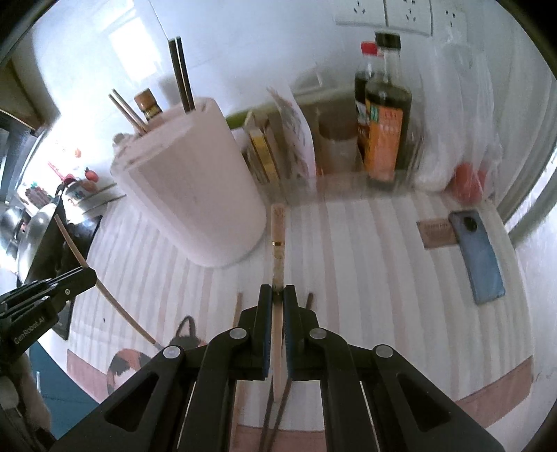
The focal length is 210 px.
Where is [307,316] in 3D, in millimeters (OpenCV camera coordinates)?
(12, 36, 90)

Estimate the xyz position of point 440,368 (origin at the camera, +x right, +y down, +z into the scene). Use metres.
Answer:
(0.196, 0.162, 0.167)

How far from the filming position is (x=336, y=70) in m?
0.262

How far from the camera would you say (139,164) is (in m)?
0.151

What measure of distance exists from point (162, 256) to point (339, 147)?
339 millimetres

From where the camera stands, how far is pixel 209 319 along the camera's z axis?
0.268 m

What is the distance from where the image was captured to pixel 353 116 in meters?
0.253

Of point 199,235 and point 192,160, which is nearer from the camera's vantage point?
point 192,160

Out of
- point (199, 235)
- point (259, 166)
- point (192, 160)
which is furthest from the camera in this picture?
point (259, 166)

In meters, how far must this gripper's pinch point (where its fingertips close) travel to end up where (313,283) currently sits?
0.143

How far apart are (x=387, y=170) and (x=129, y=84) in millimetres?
482

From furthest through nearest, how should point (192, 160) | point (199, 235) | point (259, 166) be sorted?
point (259, 166), point (199, 235), point (192, 160)

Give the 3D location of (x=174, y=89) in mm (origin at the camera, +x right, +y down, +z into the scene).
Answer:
(-189, -263, 285)

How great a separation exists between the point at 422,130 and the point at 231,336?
1.057 ft

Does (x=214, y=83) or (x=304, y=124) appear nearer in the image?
(x=304, y=124)

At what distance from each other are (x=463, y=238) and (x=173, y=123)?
0.407m

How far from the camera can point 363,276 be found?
253mm

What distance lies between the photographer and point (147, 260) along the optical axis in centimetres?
34.9

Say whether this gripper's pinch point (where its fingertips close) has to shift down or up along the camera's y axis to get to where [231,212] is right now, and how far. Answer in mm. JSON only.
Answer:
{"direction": "up", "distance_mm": 62}

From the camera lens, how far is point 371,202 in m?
0.301

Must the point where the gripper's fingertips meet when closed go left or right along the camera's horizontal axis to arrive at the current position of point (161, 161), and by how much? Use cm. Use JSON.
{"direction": "left", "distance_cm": 10.3}

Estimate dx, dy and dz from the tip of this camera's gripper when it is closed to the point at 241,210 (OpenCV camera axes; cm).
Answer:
(-4.8, -6.6, 12.5)

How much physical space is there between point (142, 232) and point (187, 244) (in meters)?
0.223

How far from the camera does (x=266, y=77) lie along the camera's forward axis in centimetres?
28.2

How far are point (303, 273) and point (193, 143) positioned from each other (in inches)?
7.87

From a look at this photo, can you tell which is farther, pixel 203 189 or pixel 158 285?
pixel 158 285

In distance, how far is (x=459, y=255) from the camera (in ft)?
0.752
